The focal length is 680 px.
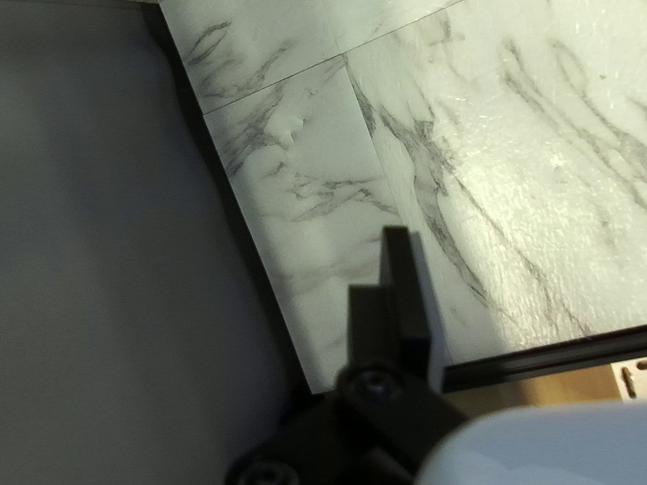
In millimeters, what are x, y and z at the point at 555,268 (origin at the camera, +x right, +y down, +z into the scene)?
(202, 23, 591)

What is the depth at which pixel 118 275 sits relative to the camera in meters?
0.553

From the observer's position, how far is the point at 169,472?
0.540 metres

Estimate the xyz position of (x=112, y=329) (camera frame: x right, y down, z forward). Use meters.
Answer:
(-0.166, 0.069, 0.532)

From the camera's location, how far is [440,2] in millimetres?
569

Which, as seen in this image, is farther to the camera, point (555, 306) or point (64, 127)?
point (555, 306)

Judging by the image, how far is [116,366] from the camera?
1.723 ft

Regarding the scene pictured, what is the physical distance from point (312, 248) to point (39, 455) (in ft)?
1.039

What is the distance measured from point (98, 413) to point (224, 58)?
347 millimetres

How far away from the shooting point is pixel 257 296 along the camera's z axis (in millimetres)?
703

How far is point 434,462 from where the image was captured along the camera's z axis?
0.076 meters

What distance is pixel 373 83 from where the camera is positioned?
60.8cm

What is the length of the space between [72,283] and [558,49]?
42.1 centimetres

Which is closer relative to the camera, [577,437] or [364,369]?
[577,437]

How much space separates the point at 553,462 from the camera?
0.071m

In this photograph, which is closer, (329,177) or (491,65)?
(491,65)

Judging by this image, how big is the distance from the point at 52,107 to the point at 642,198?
1.578 feet

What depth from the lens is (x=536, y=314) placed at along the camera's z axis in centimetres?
60.6

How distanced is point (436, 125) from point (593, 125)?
0.129 m

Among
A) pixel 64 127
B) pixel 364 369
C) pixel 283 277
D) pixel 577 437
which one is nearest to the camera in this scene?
pixel 577 437

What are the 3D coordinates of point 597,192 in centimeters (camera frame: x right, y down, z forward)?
(22.7, -4.1, 56.2)

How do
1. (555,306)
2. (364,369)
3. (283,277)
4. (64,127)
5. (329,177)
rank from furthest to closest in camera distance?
(283,277), (329,177), (555,306), (64,127), (364,369)

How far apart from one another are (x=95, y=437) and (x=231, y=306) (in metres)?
0.205
